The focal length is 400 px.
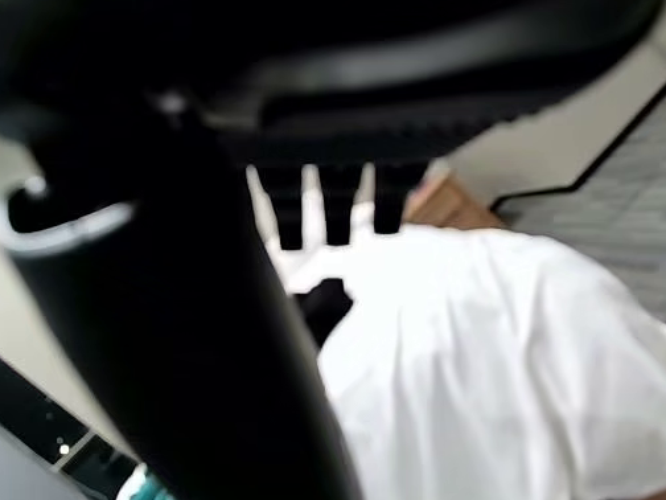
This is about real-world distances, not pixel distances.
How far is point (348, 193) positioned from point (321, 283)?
60.9 cm

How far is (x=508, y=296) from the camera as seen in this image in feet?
1.451

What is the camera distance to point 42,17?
0.041 meters

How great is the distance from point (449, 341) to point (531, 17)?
0.439 meters

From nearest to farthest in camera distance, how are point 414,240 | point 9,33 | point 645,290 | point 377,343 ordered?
point 9,33
point 377,343
point 414,240
point 645,290

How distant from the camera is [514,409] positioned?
0.423 metres

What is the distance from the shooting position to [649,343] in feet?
1.290

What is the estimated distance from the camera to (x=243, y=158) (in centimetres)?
6.9

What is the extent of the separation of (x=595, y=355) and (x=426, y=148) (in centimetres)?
43.2

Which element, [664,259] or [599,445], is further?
[664,259]

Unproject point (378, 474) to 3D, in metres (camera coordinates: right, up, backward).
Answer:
(0.053, -0.258, -0.463)

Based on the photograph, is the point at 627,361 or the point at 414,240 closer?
the point at 627,361

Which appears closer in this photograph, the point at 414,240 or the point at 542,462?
the point at 542,462

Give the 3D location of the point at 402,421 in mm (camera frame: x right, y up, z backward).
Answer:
(79, -195, -456)

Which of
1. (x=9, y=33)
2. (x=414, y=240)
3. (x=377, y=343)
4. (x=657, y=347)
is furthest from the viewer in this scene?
(x=414, y=240)

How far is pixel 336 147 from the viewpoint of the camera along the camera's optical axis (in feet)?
0.227

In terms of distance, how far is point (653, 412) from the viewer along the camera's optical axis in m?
0.389

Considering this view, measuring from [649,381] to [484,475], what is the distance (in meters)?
0.192

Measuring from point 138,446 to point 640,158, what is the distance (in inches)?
74.91

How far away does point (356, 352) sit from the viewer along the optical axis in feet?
1.765

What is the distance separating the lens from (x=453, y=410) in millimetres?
440

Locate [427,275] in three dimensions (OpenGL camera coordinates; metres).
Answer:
(0.125, -0.034, -0.523)

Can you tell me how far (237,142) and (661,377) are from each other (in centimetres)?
48.8
